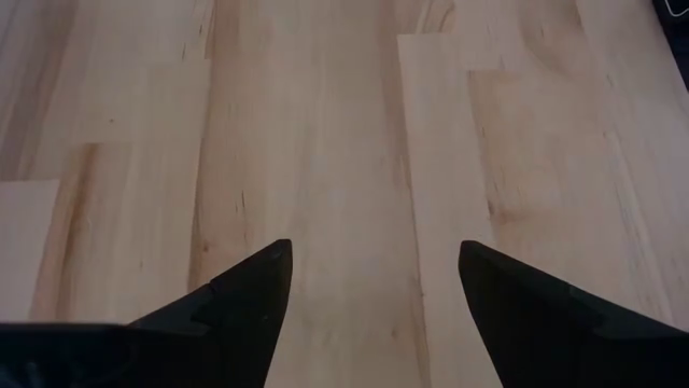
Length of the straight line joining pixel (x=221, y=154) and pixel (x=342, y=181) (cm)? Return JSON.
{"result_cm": 8.3}

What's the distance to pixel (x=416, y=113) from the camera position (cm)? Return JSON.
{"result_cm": 23.6}

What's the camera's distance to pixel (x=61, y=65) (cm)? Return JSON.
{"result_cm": 25.6}

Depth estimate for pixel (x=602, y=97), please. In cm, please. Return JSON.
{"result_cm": 23.7}

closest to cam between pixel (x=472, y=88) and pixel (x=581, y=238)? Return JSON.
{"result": "pixel (x=581, y=238)"}

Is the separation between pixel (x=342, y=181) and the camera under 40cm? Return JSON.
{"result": true}

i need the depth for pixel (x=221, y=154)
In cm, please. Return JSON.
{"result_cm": 23.0}

